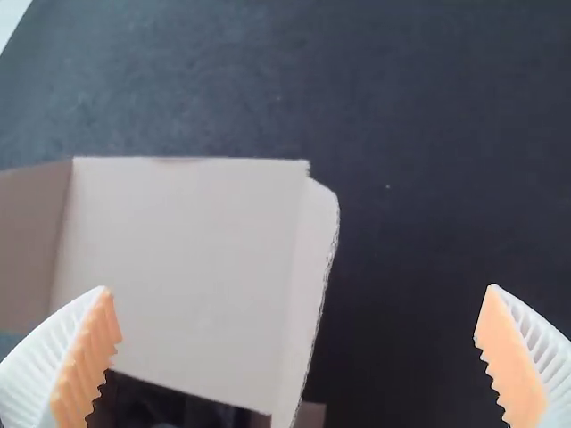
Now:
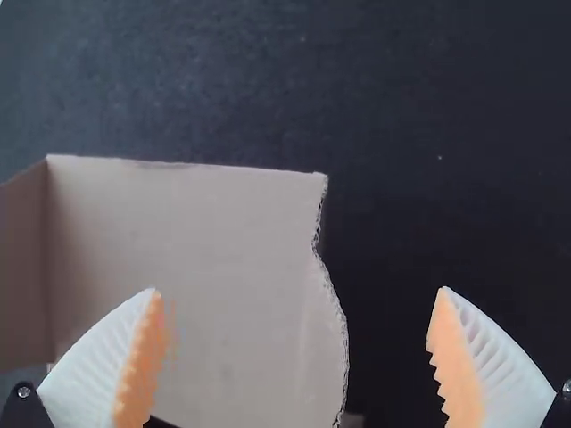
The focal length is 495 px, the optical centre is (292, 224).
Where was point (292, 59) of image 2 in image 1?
[268, 112]
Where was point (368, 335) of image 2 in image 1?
[329, 332]
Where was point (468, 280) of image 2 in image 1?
[415, 281]
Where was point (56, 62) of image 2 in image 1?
[56, 110]
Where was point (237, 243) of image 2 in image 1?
[232, 213]
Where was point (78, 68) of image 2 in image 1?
[77, 116]
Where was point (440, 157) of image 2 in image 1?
[388, 185]
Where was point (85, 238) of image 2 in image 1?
[95, 222]
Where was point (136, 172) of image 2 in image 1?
[149, 166]
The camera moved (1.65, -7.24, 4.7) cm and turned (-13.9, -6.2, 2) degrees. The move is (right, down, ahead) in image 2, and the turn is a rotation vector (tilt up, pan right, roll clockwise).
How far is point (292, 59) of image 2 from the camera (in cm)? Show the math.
Match in image 1: (268, 112)
Lens distortion: too large to triangulate
Depth by eye ≈ 31.1 cm
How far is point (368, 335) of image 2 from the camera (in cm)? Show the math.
Match in image 1: (329, 332)
Lens distortion: small
Without the rotation = (329, 332) rotated by (13.9, 6.2, -2) degrees = (384, 209)
Parallax in y = 209 - 335 = -126 px
Pixels from centre = 209 - 224 = -15 px
Depth = (focal length × move down - pixels from centre × move ahead) / parallax = (495 × (-7.24) - (-15) × 4.7) / (-126) = (-3583.8 - (-70.5)) / (-126) = -3513.3 / (-126) = 27.9 cm
